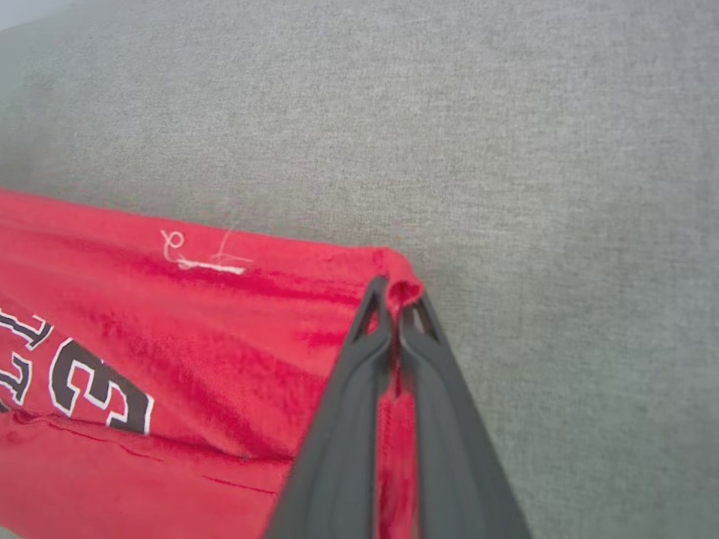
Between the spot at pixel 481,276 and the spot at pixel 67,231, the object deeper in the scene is the spot at pixel 67,231.
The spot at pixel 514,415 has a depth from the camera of 0.139 m.
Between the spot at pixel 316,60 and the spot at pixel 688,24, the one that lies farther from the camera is the spot at pixel 316,60.
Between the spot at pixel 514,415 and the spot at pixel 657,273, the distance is 0.079 m.
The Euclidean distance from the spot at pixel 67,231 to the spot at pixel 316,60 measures 0.182 m.
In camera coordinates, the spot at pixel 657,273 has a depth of 0.131 m.
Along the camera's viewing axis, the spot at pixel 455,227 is 0.161 m out.
